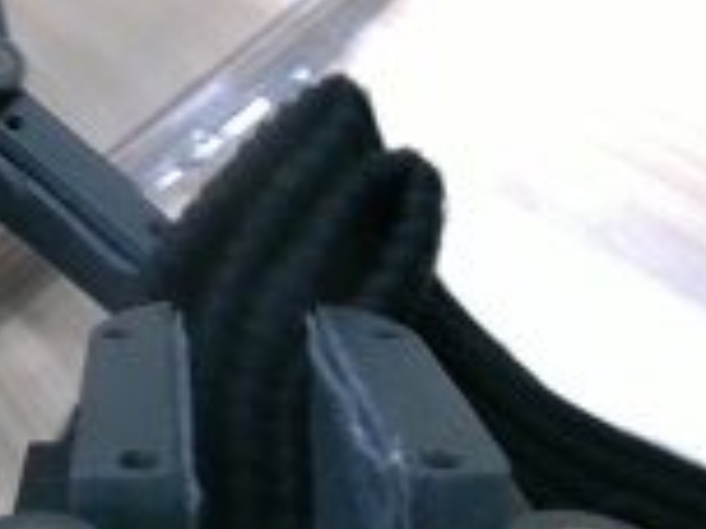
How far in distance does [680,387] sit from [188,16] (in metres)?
0.134

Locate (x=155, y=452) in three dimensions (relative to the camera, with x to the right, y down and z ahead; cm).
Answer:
(-1.5, 1.4, 7.3)

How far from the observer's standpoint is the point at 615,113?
17.8 centimetres

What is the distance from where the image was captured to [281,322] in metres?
0.103

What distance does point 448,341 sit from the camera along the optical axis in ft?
0.481

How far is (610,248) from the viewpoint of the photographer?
6.41 inches

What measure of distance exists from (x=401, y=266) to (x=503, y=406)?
0.112 feet

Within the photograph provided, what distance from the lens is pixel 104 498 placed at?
6.8 centimetres

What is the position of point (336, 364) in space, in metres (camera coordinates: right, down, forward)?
(-0.002, 0.009, 0.092)

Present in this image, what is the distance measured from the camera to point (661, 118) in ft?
0.574

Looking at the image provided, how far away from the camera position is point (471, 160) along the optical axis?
0.592 ft

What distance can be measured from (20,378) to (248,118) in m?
0.067

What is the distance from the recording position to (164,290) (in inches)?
4.42

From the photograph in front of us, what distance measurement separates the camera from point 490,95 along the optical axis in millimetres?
188

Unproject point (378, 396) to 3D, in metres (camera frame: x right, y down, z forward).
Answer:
(0.002, 0.011, 0.083)
